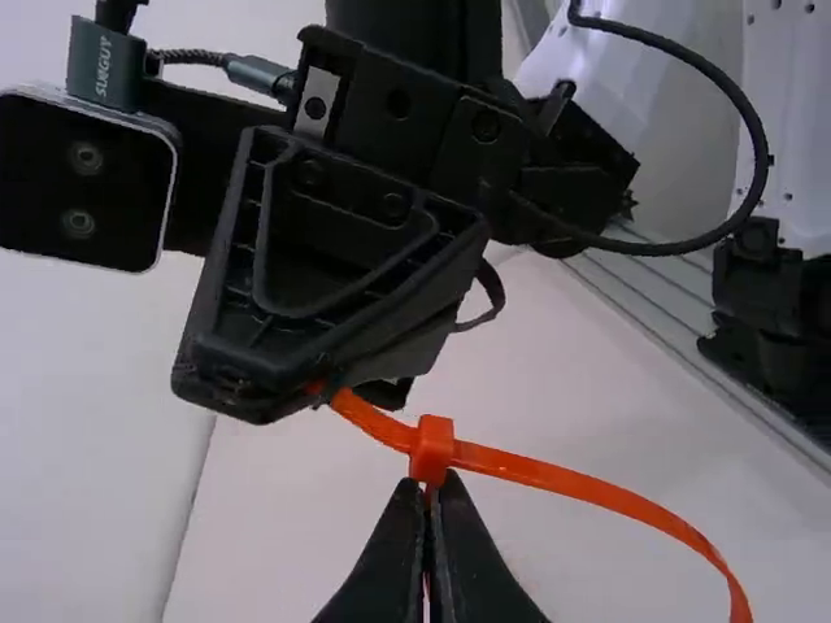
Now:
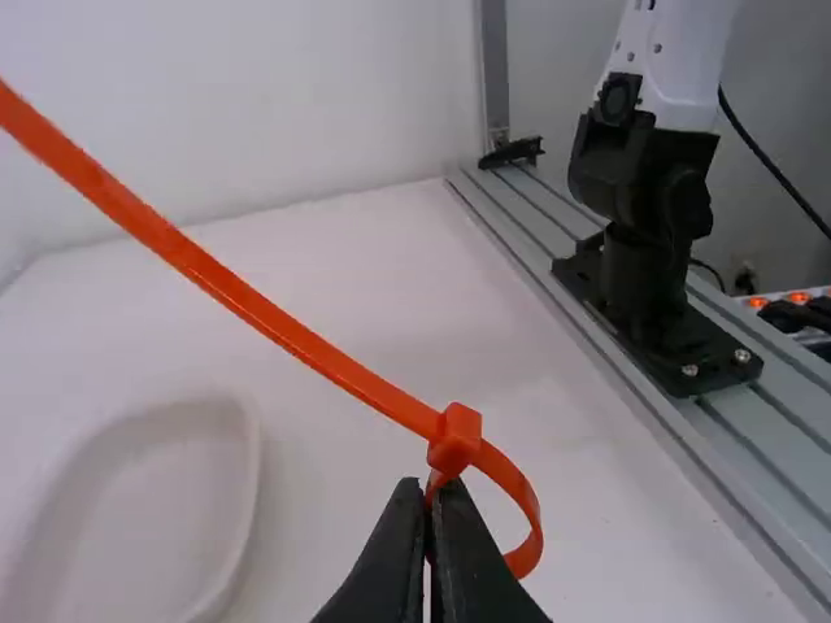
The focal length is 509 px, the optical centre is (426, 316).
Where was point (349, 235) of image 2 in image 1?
[480, 330]
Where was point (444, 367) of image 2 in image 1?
[626, 464]
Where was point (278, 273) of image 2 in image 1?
[433, 384]
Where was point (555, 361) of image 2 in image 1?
[730, 440]
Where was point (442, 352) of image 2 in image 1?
[618, 447]
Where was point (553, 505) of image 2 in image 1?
[788, 602]
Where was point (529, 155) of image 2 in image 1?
[623, 209]
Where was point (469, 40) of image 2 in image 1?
hidden
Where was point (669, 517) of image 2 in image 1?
out of view
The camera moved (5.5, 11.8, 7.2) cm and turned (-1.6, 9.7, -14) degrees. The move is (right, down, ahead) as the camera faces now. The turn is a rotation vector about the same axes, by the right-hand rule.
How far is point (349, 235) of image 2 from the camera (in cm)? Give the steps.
In image 1: (480, 330)
Lens distortion: small
Without the rotation = (480, 330) rotated by (1.6, -9.7, 14) degrees = (391, 318)
Disparity in y = 318 - 235 = 83 px
Pixels from centre = 318 - 316 = 2 px
Depth = (focal length × move down - pixels from centre × move ahead) / disparity = (509 × 11.8 - 2 × 7.2) / 83 = (6006.2 - 14.4) / 83 = 5991.8 / 83 = 72.2 cm
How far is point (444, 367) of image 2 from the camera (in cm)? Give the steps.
In image 1: (626, 464)
Lens distortion: small
Without the rotation = (626, 464) rotated by (1.6, -9.7, 14) degrees = (494, 474)
Disparity in y = 474 - 367 = 107 px
Pixels from centre = 474 - 316 = 158 px
Depth = (focal length × move down - pixels from centre × move ahead) / disparity = (509 × 11.8 - 158 × 7.2) / 107 = (6006.2 - 1137.6) / 107 = 4868.6 / 107 = 45.5 cm
